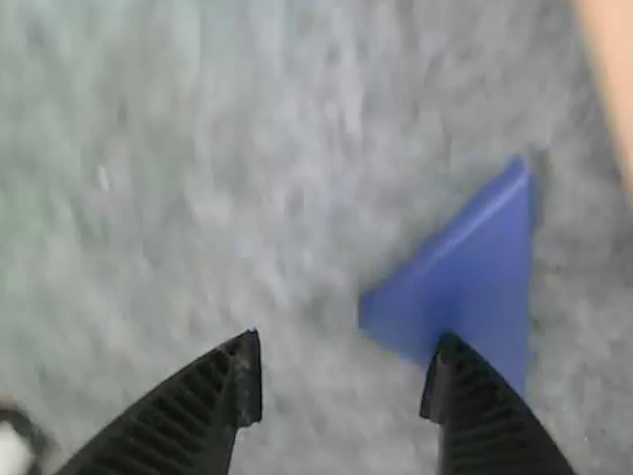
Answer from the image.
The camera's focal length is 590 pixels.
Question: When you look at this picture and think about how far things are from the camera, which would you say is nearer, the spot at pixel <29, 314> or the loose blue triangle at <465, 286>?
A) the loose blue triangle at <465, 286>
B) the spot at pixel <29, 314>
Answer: A

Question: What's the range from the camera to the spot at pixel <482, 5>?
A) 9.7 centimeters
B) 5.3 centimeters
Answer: A

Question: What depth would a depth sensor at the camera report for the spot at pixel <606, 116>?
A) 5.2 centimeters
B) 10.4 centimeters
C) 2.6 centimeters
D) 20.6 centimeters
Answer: B

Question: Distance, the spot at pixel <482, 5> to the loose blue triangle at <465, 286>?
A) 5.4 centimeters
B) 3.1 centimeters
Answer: A

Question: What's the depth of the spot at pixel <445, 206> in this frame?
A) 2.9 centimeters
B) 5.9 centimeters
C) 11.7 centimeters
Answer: C

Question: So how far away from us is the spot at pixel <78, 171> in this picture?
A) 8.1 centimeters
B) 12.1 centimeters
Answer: B

